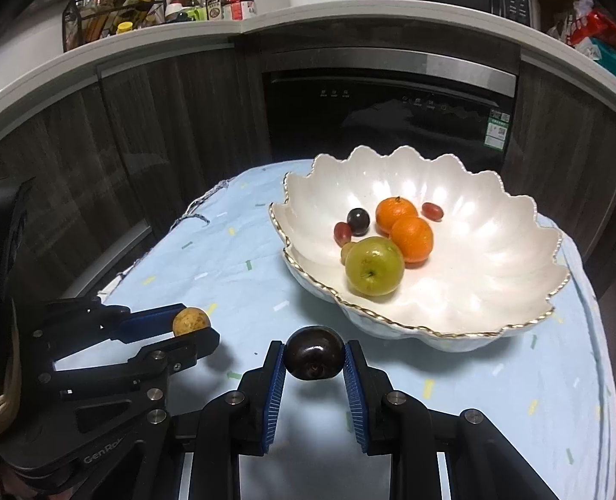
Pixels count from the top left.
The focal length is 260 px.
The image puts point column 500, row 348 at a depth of 0.164 m.
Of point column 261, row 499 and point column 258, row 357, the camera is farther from point column 258, row 357.
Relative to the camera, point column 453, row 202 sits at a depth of 0.293 m.
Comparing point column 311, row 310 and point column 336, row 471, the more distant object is point column 311, row 310.
